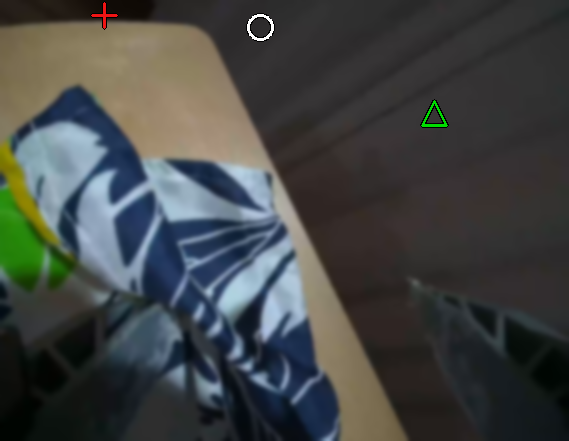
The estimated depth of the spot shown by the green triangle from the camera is 25.3 inches.
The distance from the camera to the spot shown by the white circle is 33.1 inches.
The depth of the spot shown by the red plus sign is 40.0 inches.
